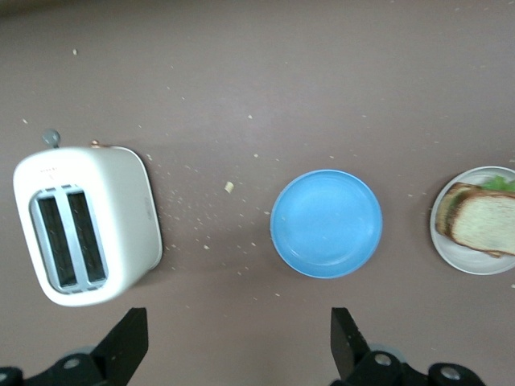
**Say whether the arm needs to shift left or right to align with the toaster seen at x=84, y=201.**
Left

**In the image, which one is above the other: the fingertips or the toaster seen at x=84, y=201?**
The toaster seen at x=84, y=201

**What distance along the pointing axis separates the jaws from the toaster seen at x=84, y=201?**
28.3 centimeters

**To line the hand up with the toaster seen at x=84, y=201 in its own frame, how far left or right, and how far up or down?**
24.1 centimeters left / 3.0 centimeters up

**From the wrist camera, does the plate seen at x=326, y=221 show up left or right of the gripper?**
Right

